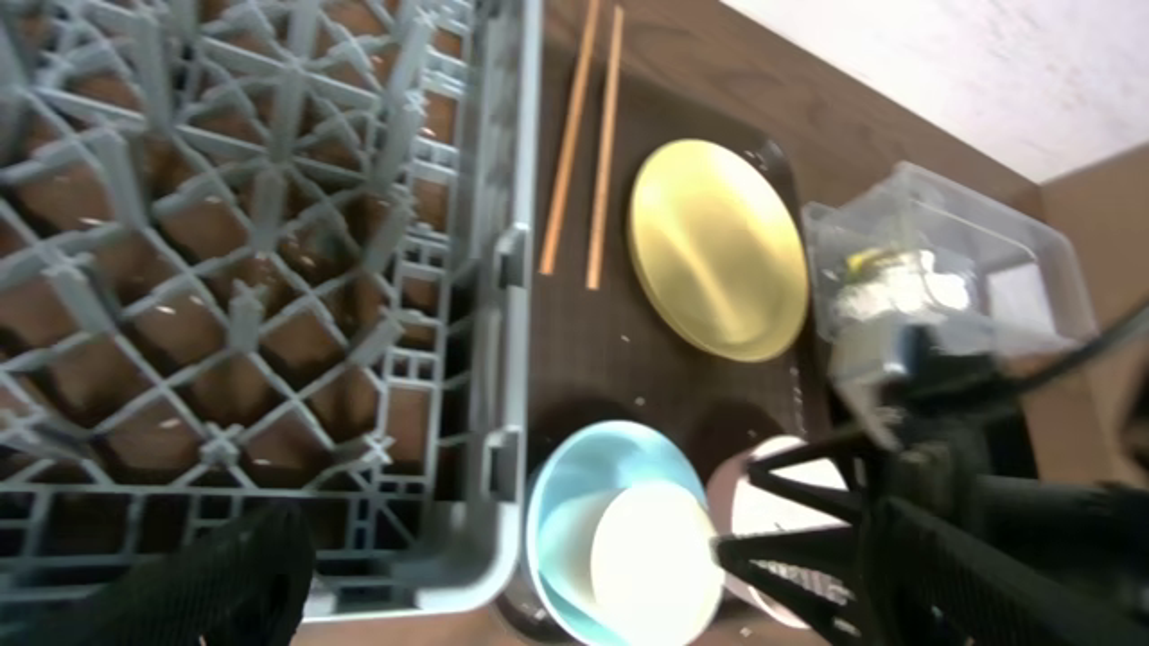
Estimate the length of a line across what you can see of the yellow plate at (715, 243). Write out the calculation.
Real span ≈ 18.3 cm
Edge pixels: (677, 142), (756, 360)
Apparent span = √((756 - 677)² + (360 - 142)²) = 232 px
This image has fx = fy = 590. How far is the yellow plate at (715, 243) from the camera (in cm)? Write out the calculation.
Distance from the camera = focal length × real span / apparent span = 590 × 18.3 / 232 = 46.5 cm
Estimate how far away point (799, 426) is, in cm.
48.0
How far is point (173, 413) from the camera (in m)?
0.263
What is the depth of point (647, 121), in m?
0.482
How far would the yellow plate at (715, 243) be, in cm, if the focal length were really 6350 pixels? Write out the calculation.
Distance from the camera = focal length × real span / apparent span = 6350 × 18.3 / 232 = 500.9 cm
